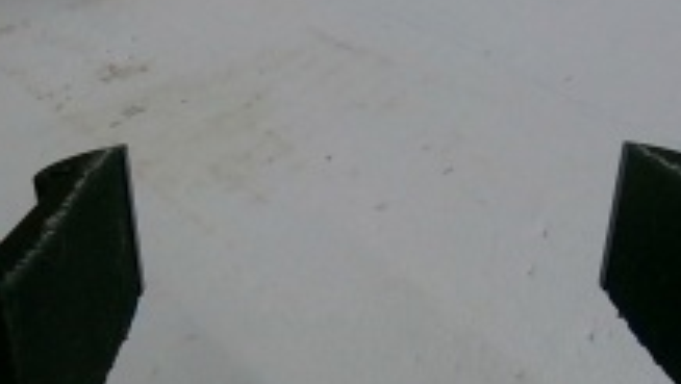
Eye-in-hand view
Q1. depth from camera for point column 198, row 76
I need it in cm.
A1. ~29.4 cm

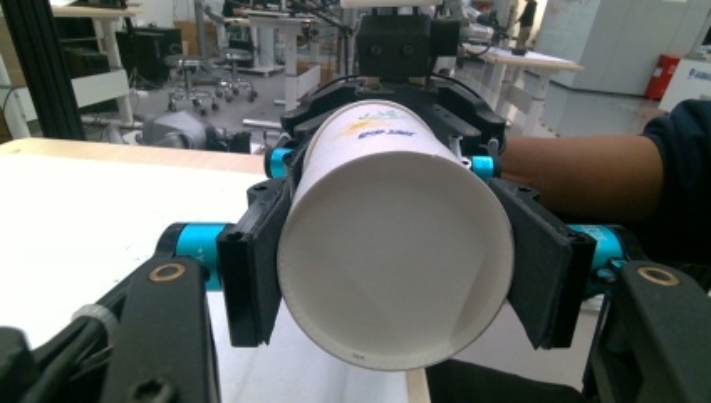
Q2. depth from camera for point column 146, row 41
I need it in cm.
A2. ~358.6 cm

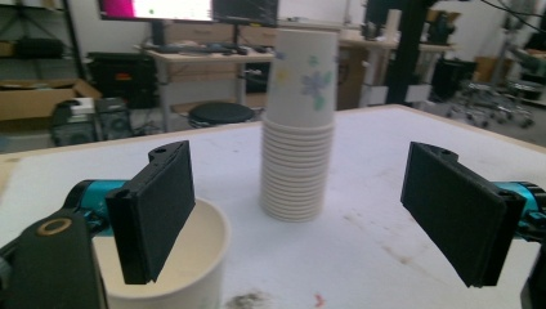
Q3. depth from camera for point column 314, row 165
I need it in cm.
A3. ~26.7 cm

